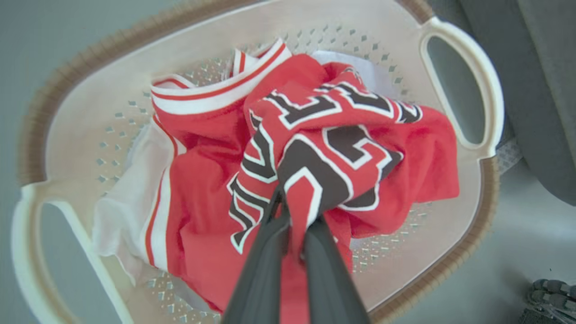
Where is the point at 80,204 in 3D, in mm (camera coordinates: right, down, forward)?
(-139, 22, 141)

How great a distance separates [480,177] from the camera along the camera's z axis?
17.0 cm

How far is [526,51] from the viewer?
0.818 ft

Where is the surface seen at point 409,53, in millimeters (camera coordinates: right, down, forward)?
(105, -102, 188)

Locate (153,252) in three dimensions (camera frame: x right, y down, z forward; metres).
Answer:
(-0.100, 0.060, 0.159)

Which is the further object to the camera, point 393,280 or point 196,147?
point 196,147

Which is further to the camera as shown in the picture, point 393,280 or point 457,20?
point 457,20

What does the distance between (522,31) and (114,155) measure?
0.454m

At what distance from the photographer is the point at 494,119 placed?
0.490 feet

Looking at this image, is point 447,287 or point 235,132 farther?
point 447,287

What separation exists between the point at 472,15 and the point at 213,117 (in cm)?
38.6

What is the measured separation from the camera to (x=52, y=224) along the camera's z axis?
0.255 metres

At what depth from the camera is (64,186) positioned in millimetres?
134

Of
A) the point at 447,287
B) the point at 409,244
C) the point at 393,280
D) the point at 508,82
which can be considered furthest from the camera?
the point at 447,287

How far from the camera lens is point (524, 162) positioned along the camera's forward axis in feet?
1.194

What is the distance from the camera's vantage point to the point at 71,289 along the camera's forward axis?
0.259m

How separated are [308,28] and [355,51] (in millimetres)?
56

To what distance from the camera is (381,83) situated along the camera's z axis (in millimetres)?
227

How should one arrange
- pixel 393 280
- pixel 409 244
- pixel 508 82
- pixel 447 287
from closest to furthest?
pixel 393 280 → pixel 409 244 → pixel 508 82 → pixel 447 287

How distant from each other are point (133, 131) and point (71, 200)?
0.080 meters

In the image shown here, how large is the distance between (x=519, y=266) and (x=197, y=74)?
1.903 ft

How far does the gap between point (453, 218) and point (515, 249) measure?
34.8 cm

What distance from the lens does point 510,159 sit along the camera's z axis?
359 mm
